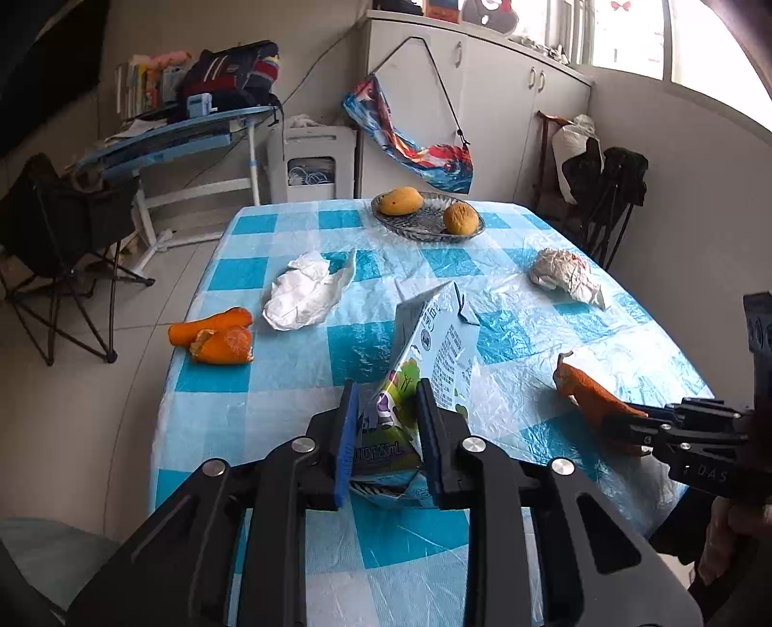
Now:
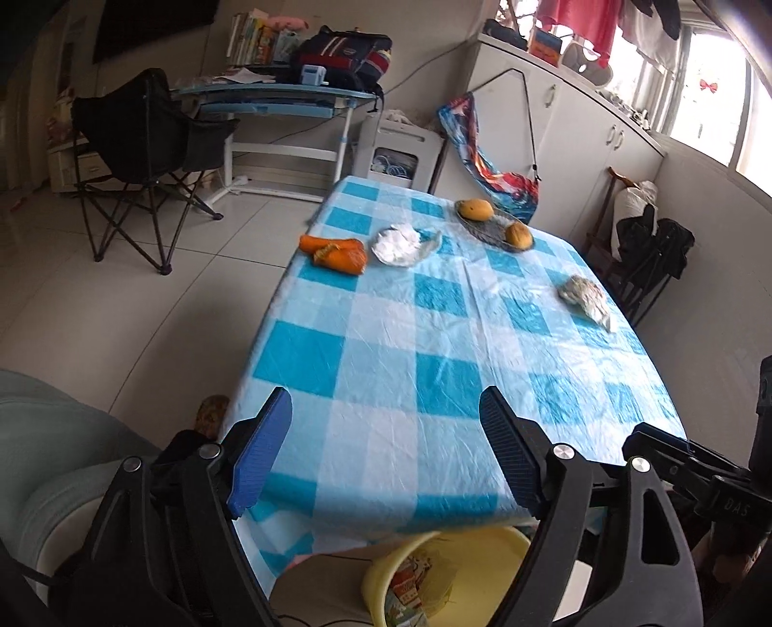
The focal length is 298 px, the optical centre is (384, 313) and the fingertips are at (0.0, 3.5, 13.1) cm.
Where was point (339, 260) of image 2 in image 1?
[217, 351]
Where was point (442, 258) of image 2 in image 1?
[365, 287]
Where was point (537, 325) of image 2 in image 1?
[517, 343]
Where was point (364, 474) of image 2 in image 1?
out of view
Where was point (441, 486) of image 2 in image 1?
out of view
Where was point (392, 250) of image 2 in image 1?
[291, 303]
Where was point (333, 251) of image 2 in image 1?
[207, 340]
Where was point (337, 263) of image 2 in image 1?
[216, 355]
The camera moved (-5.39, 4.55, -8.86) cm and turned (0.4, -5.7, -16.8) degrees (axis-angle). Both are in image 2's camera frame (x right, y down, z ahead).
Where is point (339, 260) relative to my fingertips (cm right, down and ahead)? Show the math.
Match in image 1: (217, 351)
Lens distortion: too large to triangulate
Depth by eye ≈ 27.4 cm
Right of the camera = (x - centre x) · depth / focal length = (339 - 384) · 27.4 / 298 = -4.1 cm
Down from the camera = (y - centre y) · depth / focal length = (260 - 313) · 27.4 / 298 = -4.9 cm
From the fingertips = (right, down, depth) - fingertips = (-4.1, -4.9, 27.4) - (0.0, 3.5, 13.1) = (-4.1, -8.4, 14.3) cm
Between the fingers? no
